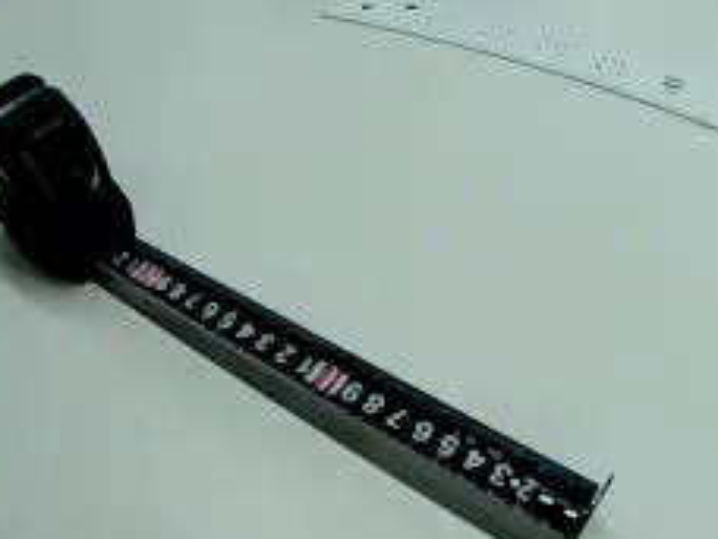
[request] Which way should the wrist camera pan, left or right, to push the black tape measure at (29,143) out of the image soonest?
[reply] Right
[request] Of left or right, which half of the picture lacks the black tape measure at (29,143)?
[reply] Right
